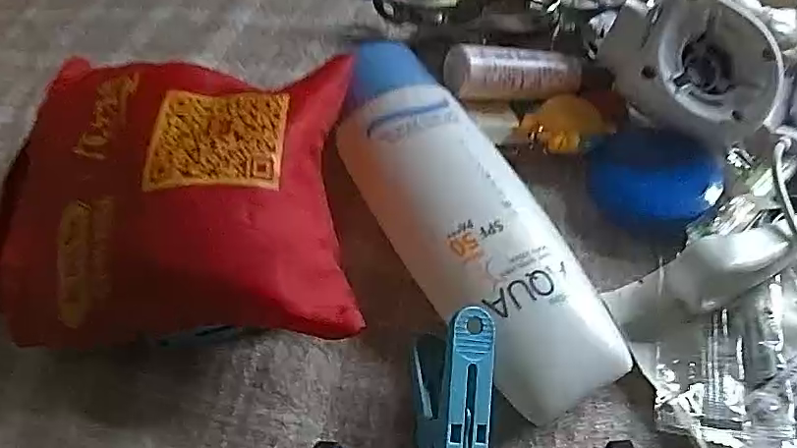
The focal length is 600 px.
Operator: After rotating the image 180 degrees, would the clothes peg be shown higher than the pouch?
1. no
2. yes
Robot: 2
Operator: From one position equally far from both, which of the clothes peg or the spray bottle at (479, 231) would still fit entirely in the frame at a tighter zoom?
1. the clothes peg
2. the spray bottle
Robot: 1
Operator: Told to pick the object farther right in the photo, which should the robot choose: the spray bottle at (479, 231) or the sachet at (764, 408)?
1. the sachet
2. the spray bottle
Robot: 1
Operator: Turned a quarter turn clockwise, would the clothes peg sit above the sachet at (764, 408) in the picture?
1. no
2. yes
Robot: 2
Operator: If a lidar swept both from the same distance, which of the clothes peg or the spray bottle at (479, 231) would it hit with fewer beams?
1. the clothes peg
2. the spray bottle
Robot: 1
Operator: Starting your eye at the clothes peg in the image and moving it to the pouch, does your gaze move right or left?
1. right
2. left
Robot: 2
